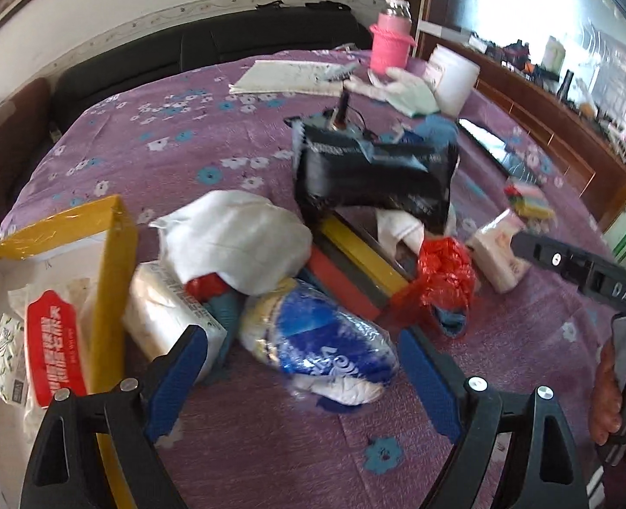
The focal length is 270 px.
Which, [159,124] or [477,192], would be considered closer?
[477,192]

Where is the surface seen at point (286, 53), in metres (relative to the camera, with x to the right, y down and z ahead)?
(-0.057, -0.469, 0.490)

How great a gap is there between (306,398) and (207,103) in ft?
1.368

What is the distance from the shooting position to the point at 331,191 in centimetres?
15.7

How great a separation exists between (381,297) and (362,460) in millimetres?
99

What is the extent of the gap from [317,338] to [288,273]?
44 millimetres

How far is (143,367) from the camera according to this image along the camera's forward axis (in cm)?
13.3

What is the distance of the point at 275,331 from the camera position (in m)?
0.130

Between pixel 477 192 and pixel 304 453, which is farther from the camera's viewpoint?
pixel 477 192

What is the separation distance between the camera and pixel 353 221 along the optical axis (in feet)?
0.629

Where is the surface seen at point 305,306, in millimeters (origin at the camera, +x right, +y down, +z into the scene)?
(-4, 25, 130)

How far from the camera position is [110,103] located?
1.299 ft

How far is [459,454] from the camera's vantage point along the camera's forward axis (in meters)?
0.042

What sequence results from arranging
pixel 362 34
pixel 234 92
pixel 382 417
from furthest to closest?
1. pixel 362 34
2. pixel 234 92
3. pixel 382 417

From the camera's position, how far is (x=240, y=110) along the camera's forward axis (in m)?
0.322

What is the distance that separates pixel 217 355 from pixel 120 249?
0.346 feet

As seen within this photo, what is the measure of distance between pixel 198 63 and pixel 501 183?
1.397 m

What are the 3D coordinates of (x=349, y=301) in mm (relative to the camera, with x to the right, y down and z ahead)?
(22, 27, 154)

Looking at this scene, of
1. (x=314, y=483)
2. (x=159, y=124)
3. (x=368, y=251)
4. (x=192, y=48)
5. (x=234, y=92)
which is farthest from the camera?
(x=192, y=48)

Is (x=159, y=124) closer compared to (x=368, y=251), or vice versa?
(x=368, y=251)

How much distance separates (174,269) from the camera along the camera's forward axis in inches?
5.18

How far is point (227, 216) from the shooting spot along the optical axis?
143 mm

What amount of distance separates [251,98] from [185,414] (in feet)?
1.315
